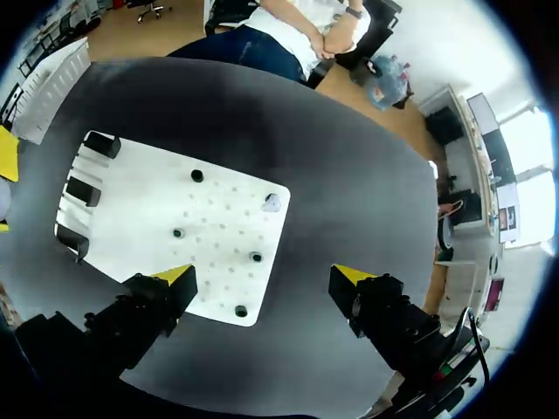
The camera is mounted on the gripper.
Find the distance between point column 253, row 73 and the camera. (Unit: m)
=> 0.235
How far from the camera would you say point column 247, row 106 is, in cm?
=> 22.0
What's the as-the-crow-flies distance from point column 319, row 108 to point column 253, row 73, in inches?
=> 4.6
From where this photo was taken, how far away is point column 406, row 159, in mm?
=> 287
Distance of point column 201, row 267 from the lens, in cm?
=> 16.8
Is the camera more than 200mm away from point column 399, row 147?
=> Yes.
